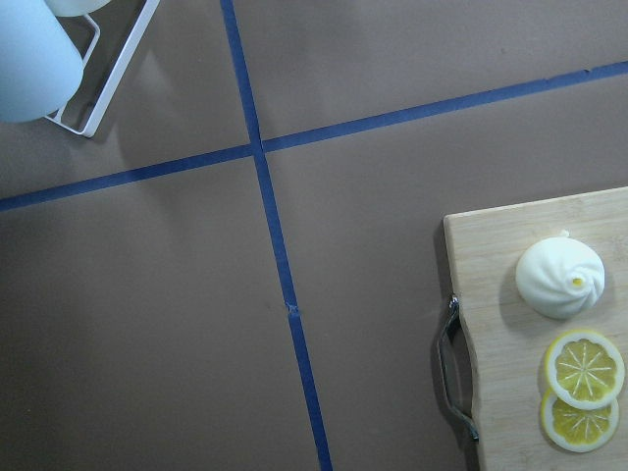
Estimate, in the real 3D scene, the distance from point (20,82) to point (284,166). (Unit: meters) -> approximately 0.184 meters
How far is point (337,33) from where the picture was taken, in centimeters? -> approximately 36.4 centimeters
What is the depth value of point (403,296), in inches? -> approximately 14.5 inches
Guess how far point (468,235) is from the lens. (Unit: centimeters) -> approximately 34.9 centimeters
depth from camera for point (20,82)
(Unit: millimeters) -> approximately 270 millimeters
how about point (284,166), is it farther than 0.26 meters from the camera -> yes
